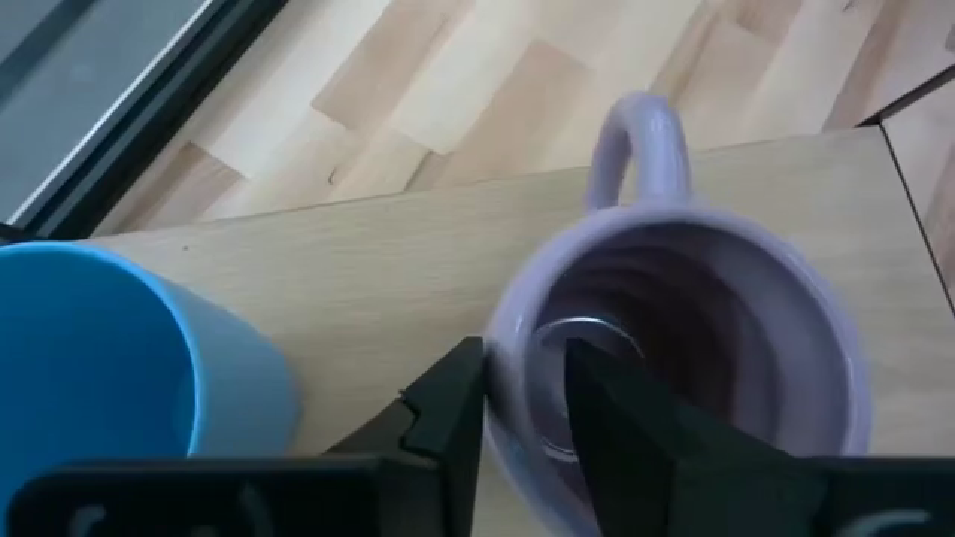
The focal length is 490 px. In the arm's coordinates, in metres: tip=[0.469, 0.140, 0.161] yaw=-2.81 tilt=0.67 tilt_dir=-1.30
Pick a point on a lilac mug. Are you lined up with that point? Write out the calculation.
Lilac mug: at (667, 282)
Where the gripper would land, going straight down: (526, 357)
Gap right in the picture: about 0.044 m
Gap up in the picture: about 0.024 m
Picture right, in the arm's axes = (cos(yaw), sin(yaw)) = (cos(-2.81), sin(-2.81)) = (-0.946, -0.326)
Picture up, in the arm's axes = (-sin(yaw), cos(yaw)) = (0.326, -0.946)
Move = gap right * picture right + gap up * picture up = 0.044 * (-0.946, -0.326) + 0.024 * (0.326, -0.946) = (-0.034, -0.037) m
New position = tip + move = (0.469, 0.140) + (-0.034, -0.037) = (0.435, 0.103) m
Distance to move = sqrt((-0.034)^2 + (-0.037)^2) = 0.050 m
Lined up (within 0.02 m)? 0.050 >= 0.02, so no
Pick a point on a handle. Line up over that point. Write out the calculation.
Handle: at (642, 133)
Where the gripper would land, going straight down: (526, 357)
Gap right in the picture: about 0.029 m
Gap up in the picture: about 0.054 m
Picture right, in the arm's axes = (cos(yaw), sin(yaw)) = (cos(-2.81), sin(-2.81)) = (-0.946, -0.326)
Picture up, in the arm's axes = (-sin(yaw), cos(yaw)) = (0.326, -0.946)
Move = gap right * picture right + gap up * picture up = 0.029 * (-0.946, -0.326) + 0.054 * (0.326, -0.946) = (-0.010, -0.061) m
New position = tip + move = (0.469, 0.140) + (-0.010, -0.061) = (0.459, 0.079) m
Distance to move = sqrt((-0.010)^2 + (-0.061)^2) = 0.062 m
Lined up already (within 0.02 m)? 0.062 >= 0.02, so no
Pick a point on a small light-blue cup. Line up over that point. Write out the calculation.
Small light-blue cup: at (143, 378)
Where the gripper would land, going straight down: (526, 357)
Gap right in the picture: about -0.132 m
Gap up in the picture: about 0.002 m
Picture right, in the arm's axes = (cos(yaw), sin(yaw)) = (cos(-2.81), sin(-2.81)) = (-0.946, -0.326)
Picture up, in the arm's axes = (-sin(yaw), cos(yaw)) = (0.326, -0.946)
Move = gap right * picture right + gap up * picture up = -0.132 * (-0.946, -0.326) + 0.002 * (0.326, -0.946) = (0.126, 0.041) m
New position = tip + move = (0.469, 0.140) + (0.126, 0.041) = (0.595, 0.181) m
Distance to move = sqrt(0.126^2 + 0.041^2) = 0.133 m
Lined up already (within 0.02 m)? 0.133 >= 0.02, so no
